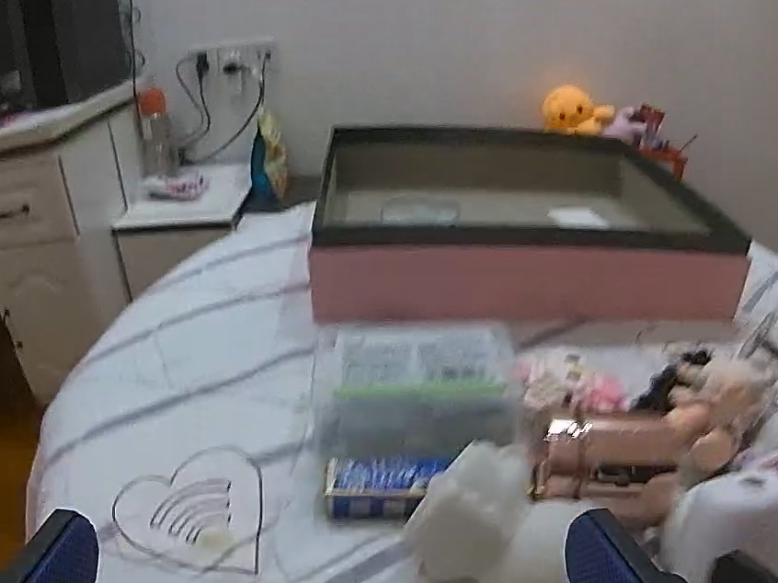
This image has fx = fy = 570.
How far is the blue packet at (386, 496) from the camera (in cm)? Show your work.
Real size ≈ 2.3 cm
Opposite edges: (386, 459), (387, 519)
Size in the image = sqrt((387 - 386)^2 + (519 - 459)^2) = 60 px
Distance from the camera = focal length * real size / size in the image = 570 * 2.3 / 60 = 21.9 cm
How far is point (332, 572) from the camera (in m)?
0.183
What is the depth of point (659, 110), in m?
1.254
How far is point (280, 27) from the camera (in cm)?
125.4
